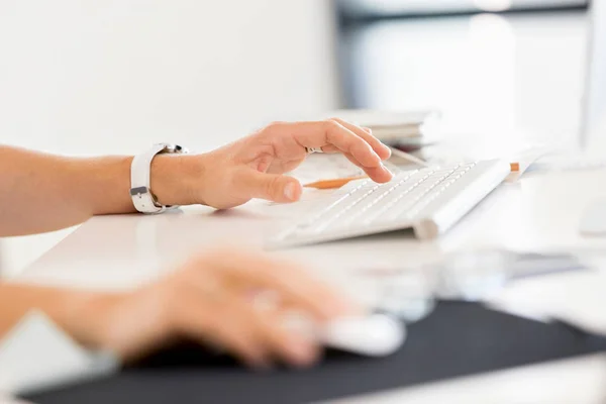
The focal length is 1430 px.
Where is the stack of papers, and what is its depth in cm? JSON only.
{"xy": [391, 122], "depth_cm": 163.2}
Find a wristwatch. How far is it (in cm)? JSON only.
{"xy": [143, 178], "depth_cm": 130.0}
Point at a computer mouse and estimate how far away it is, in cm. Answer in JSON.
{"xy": [364, 334], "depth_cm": 79.4}
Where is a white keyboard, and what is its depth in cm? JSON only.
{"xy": [398, 204], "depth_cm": 113.4}
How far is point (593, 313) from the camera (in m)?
0.86
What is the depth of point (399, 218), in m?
1.07
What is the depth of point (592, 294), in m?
0.89
